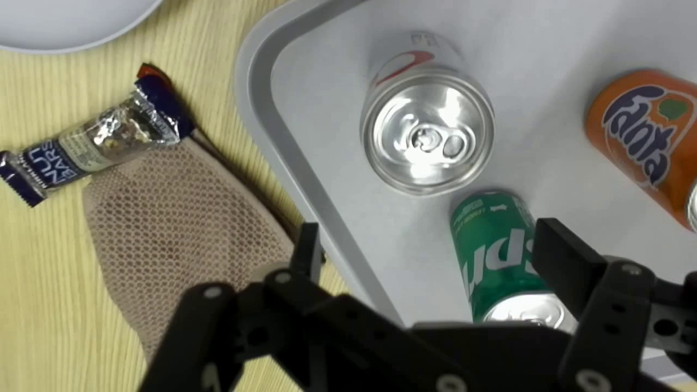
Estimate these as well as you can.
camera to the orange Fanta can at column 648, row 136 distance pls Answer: 19.4 centimetres
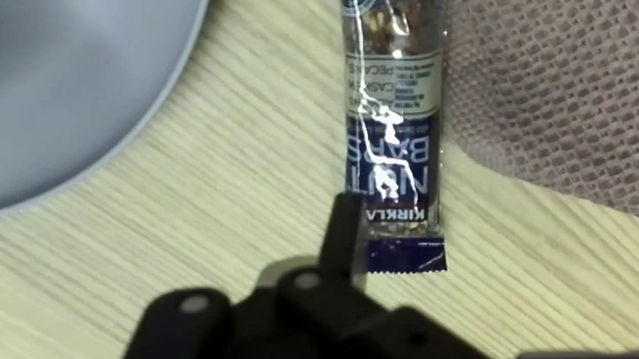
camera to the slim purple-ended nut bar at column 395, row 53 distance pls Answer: 20.8 centimetres
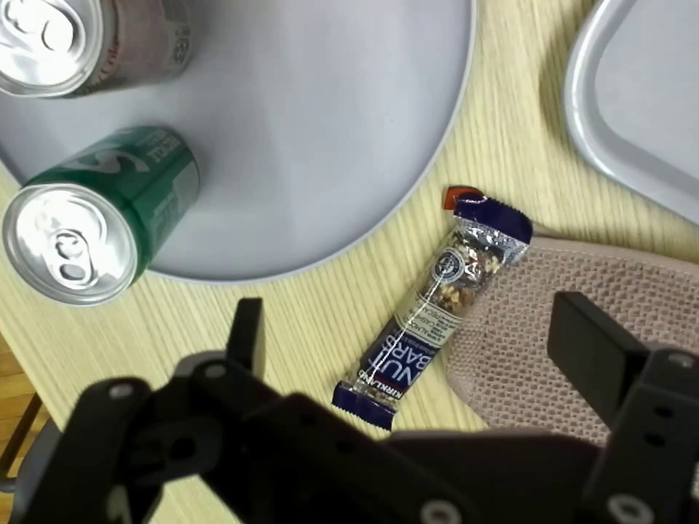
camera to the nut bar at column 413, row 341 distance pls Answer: 31.7 centimetres
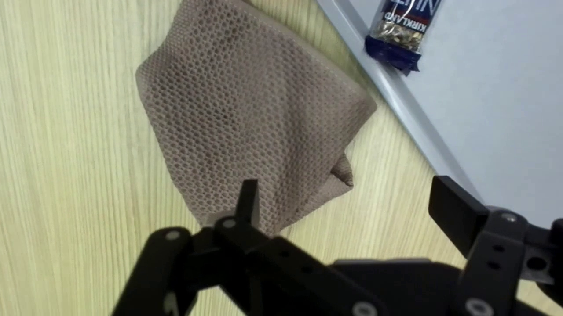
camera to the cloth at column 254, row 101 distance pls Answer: 23.4 centimetres
